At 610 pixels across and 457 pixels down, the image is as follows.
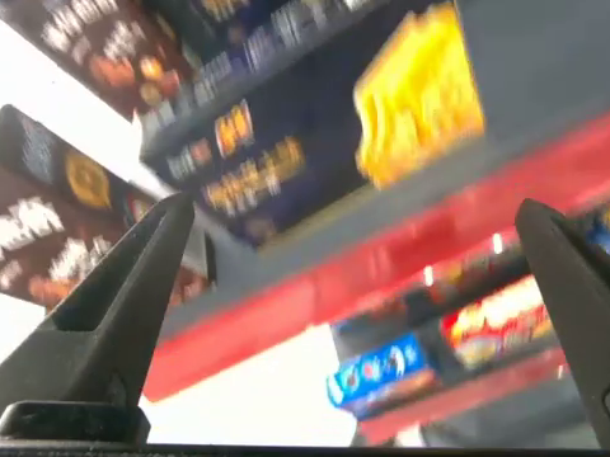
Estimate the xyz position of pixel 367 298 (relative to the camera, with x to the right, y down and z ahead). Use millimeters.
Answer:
(39, 43, 253)

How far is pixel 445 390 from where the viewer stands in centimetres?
52.2

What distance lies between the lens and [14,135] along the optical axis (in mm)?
182

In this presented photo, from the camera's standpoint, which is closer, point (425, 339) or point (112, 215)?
point (112, 215)

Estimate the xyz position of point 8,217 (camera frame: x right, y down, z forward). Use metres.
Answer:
(-0.138, -0.005, 0.198)

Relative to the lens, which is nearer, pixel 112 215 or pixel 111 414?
pixel 111 414

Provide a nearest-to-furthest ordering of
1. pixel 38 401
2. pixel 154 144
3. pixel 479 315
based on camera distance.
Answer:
pixel 38 401
pixel 154 144
pixel 479 315

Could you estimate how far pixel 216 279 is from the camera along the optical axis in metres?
0.268

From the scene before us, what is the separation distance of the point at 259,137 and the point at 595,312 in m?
0.154

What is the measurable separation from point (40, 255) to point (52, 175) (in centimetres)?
5.0

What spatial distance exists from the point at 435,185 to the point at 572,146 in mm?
68

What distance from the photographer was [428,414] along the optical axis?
547mm

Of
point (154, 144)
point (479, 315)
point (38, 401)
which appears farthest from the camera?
point (479, 315)

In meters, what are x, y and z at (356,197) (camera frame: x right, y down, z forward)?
(0.030, -0.018, 0.241)

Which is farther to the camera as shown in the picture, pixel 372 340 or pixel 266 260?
pixel 372 340

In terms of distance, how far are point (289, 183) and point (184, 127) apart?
0.198 ft

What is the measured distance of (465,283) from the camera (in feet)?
1.866

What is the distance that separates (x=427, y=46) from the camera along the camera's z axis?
0.182 meters

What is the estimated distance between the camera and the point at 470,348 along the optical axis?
492mm

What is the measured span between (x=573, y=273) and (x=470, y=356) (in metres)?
0.460

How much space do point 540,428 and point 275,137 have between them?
2.871 feet

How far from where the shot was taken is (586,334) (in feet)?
0.291

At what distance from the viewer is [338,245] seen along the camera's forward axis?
234 mm
